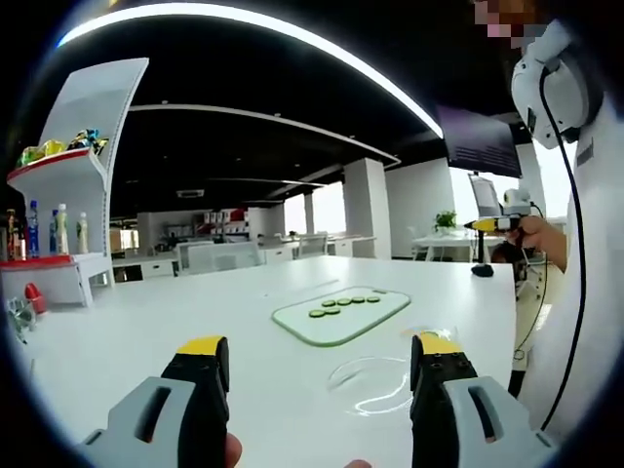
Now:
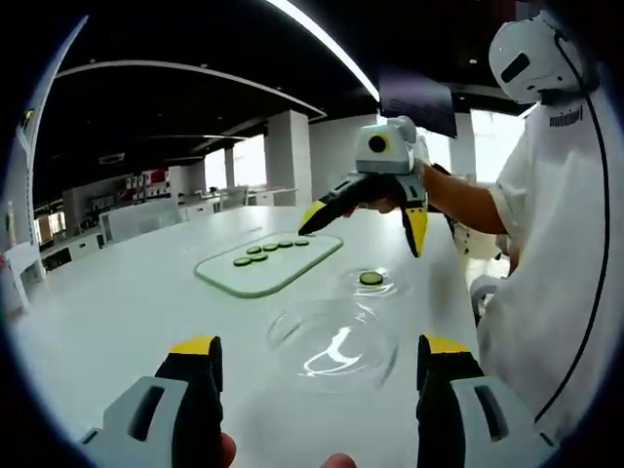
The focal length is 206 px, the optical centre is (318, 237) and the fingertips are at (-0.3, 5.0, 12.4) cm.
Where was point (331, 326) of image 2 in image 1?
[388, 376]
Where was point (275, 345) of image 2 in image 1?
[332, 388]
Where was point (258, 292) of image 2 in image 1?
[328, 342]
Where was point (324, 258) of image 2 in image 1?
[392, 315]
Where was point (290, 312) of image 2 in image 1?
[352, 361]
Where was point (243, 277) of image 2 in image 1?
[316, 328]
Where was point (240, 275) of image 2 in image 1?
[314, 325]
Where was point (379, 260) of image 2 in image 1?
[442, 320]
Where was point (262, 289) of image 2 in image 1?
[332, 340]
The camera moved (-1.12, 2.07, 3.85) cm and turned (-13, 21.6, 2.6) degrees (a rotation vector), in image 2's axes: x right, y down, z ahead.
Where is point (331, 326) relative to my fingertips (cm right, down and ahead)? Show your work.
In image 1: (388, 376)
Lens distortion: too large to triangulate
Depth ≈ 19.5 cm
Right of the camera ≈ 1.3 cm
Down from the camera ≈ 9.1 cm
From the fingertips = (right, down, depth) - fingertips = (1.3, 9.1, 19.5) - (-0.3, 5.0, 12.4) = (1.6, 4.1, 7.1) cm
If I closed now, would that point be between the fingertips? no
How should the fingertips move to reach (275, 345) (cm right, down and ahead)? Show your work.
In image 1: (332, 388)
Lens distortion: too large to triangulate
Depth ≈ 17.0 cm
Right of the camera ≈ -4.0 cm
Down from the camera ≈ 10.1 cm
From the fingertips = (right, down, depth) - fingertips = (-4.0, 10.1, 17.0) - (-0.3, 5.0, 12.4) = (-3.7, 5.1, 4.6) cm
If I closed now, would that point be between the fingertips? no
